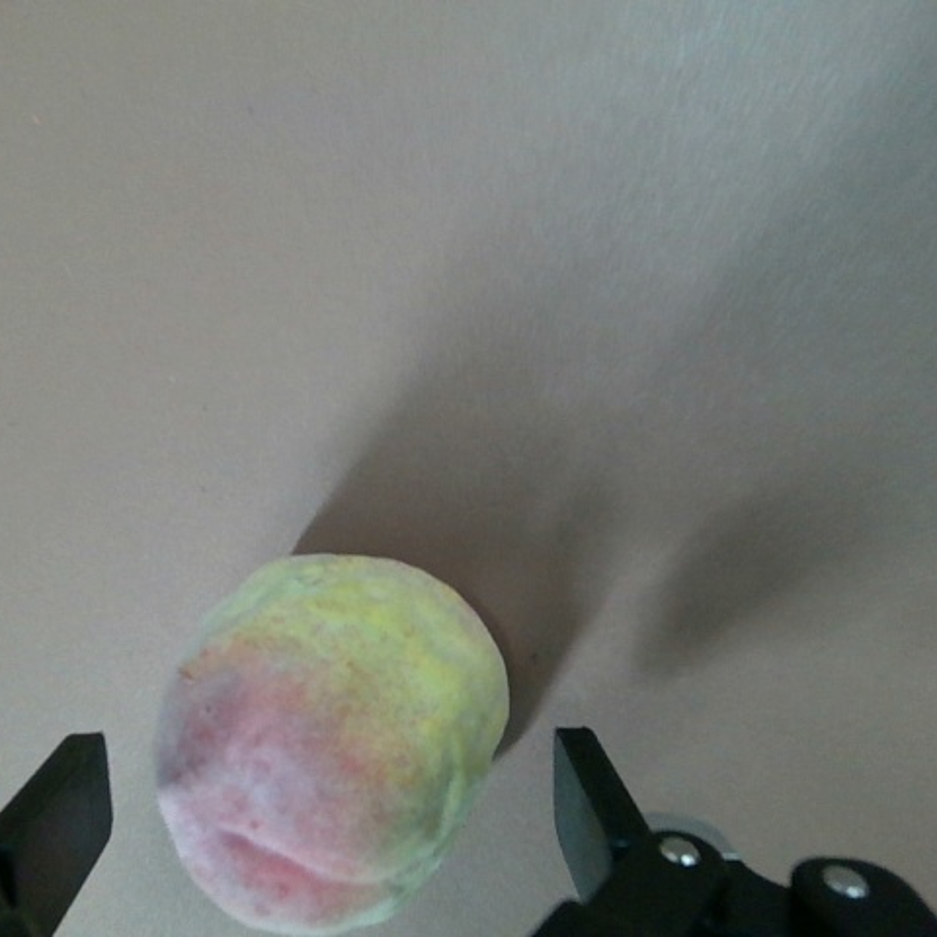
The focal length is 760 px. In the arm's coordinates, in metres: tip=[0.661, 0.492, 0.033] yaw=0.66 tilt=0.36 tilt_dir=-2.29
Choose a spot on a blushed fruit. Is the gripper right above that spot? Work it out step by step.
Blushed fruit: at (336, 711)
Going straight down, the gripper lands at: (333, 746)
Offset right in the picture ≈ 0.010 m
Offset up in the picture ≈ 0.021 m
Picture right, in the arm's axes = (cos(yaw), sin(yaw)) = (cos(0.66), sin(0.66)) = (0.790, 0.613)
Picture up, in the arm's axes = (-sin(yaw), cos(yaw)) = (-0.613, 0.790)
Move = offset right × picture right + offset up × picture up = 0.010 × (0.790, 0.613) + 0.021 × (-0.613, 0.790) = (-0.005, 0.023) m
New position = tip + move = (0.661, 0.492) + (-0.005, 0.023) = (0.656, 0.515) m
Distance to move = √((-0.005)² + 0.023²) = 0.024 m
Lined up (within 0.02 m)? 0.024 ≥ 0.02, so no
